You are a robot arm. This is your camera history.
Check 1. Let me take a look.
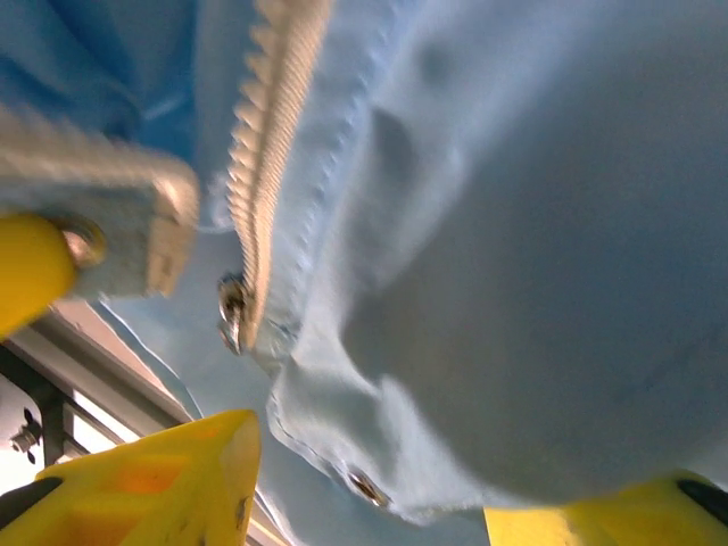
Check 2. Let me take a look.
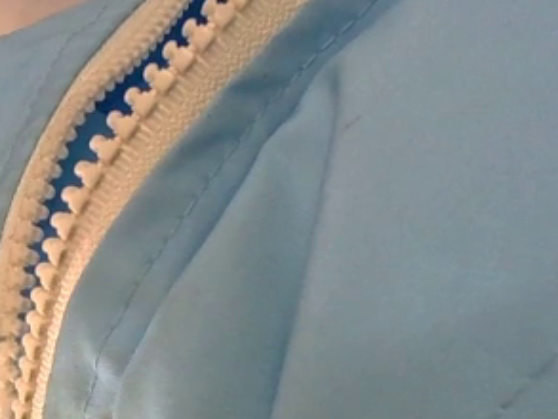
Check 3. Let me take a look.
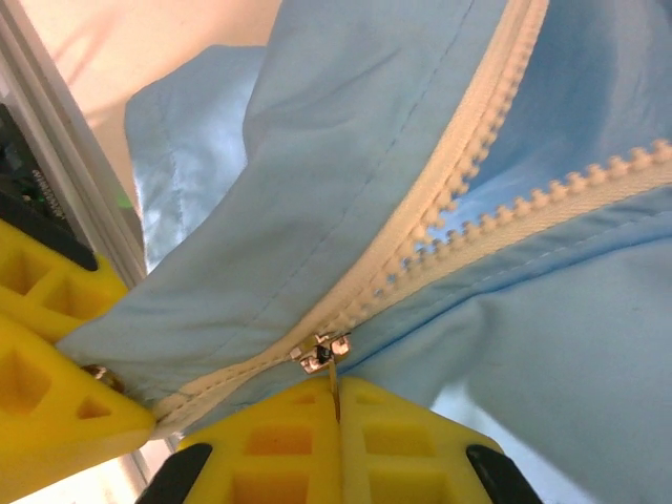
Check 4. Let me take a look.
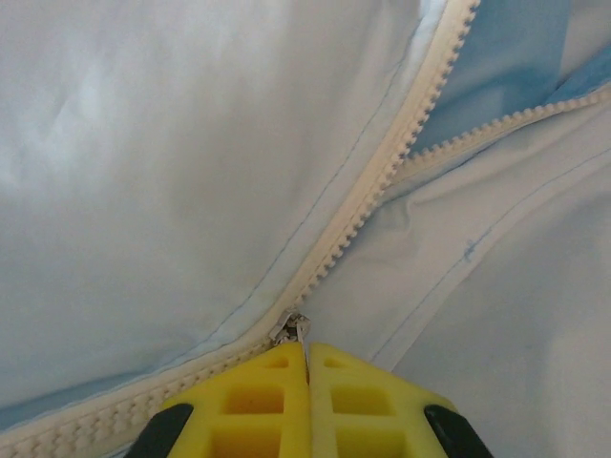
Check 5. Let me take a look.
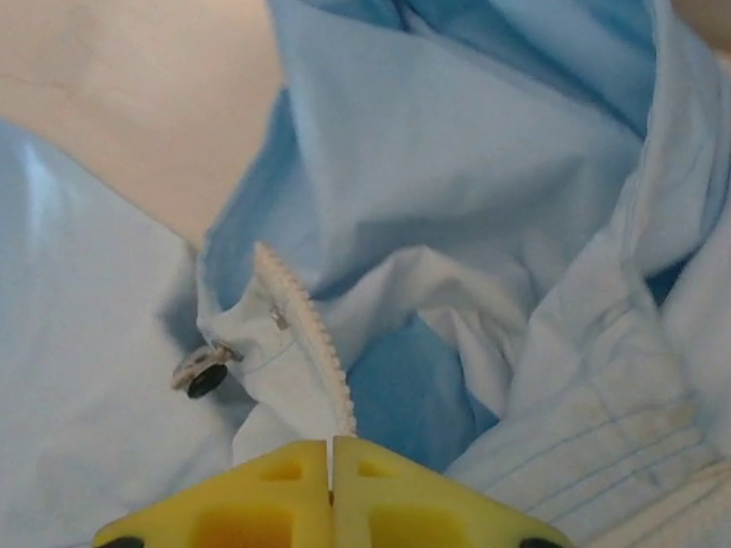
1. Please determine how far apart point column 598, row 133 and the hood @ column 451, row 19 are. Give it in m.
0.081 m.
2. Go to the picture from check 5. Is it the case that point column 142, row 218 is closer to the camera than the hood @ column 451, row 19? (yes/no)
No.
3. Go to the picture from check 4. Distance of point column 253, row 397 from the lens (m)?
0.073 m.
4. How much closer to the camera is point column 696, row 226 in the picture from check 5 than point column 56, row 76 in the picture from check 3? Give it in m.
0.121 m.
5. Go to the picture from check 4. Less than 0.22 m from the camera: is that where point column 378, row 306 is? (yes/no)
Yes.
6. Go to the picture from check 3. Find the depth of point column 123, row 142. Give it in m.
0.271 m.
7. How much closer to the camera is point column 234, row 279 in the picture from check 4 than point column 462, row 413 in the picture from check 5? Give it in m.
0.077 m.
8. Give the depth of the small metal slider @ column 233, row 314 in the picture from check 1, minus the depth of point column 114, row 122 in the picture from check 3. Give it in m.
-0.151 m.
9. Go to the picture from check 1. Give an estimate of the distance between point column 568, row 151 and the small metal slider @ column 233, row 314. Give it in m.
0.091 m.
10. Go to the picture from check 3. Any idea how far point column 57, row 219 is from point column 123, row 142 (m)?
0.077 m.
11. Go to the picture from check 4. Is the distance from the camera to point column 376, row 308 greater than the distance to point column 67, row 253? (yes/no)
Yes.
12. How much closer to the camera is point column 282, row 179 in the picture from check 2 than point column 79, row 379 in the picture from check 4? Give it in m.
0.033 m.
